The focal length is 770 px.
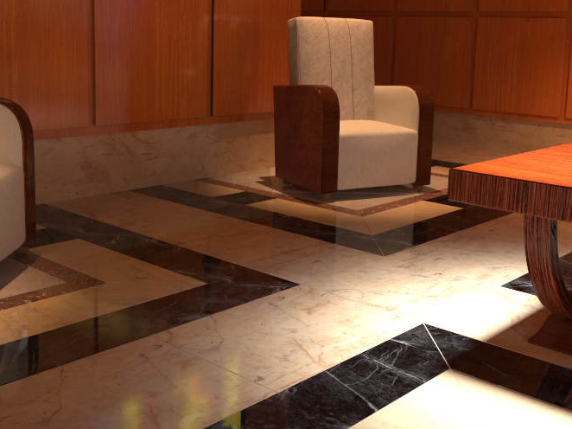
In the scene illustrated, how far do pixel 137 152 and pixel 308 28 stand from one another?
46.6 inches

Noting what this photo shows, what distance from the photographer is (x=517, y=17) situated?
19.4ft

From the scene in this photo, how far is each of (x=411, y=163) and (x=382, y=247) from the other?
1.18 meters

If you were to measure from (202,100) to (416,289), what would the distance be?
7.10ft

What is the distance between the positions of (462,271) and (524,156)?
0.80m

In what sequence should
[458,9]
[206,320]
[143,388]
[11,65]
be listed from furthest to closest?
[458,9] > [11,65] > [206,320] > [143,388]

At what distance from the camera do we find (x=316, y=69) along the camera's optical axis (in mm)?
4320

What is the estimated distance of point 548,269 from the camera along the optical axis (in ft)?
6.63

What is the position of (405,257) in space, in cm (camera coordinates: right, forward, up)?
(48, 306, -17)

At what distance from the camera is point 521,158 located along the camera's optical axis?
2.15 m

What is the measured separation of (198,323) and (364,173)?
197 cm

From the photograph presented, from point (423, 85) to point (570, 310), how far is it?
466cm

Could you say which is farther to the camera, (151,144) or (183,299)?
(151,144)

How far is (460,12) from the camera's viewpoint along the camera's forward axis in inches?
246

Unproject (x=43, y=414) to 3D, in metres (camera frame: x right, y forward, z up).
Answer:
(-0.55, 1.78, -0.45)

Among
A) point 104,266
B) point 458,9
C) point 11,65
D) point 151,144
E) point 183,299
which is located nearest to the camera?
point 183,299

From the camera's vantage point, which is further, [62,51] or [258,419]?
[62,51]

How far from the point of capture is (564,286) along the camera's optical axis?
2094 millimetres

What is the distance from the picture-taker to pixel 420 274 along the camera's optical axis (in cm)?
285

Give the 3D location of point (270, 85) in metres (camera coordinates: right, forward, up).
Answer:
(-0.10, 4.79, 0.82)

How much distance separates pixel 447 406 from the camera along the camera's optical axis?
73.0 inches

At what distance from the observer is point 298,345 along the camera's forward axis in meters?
2.19

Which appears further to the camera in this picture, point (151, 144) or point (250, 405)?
point (151, 144)
